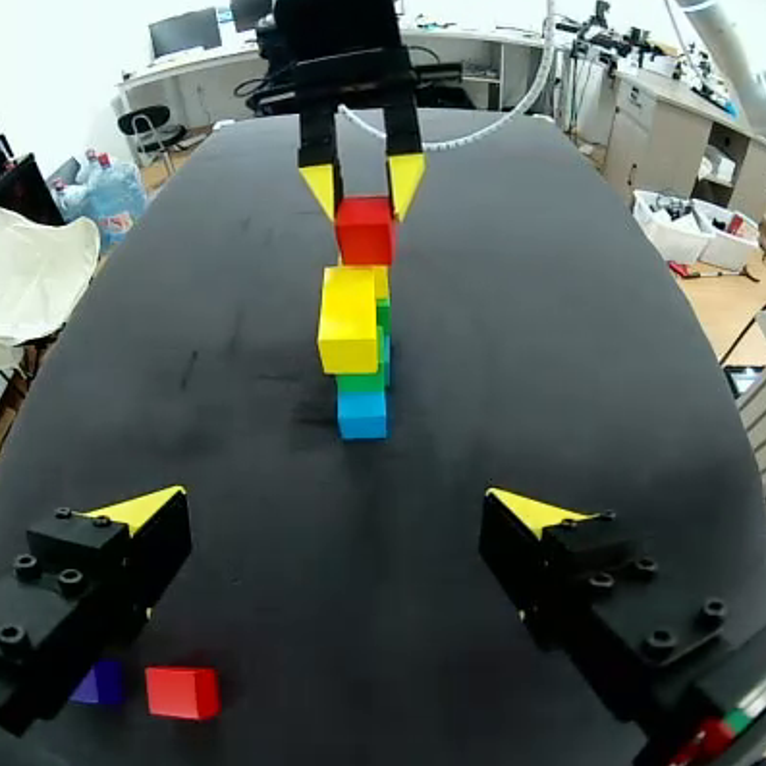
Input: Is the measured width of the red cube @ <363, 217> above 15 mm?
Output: Yes
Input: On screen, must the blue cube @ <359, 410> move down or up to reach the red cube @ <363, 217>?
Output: up
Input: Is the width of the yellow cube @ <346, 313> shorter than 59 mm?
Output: Yes
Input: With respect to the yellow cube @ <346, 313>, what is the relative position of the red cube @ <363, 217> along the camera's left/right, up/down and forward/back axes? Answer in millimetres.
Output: 10 to the right; 54 up; 7 back
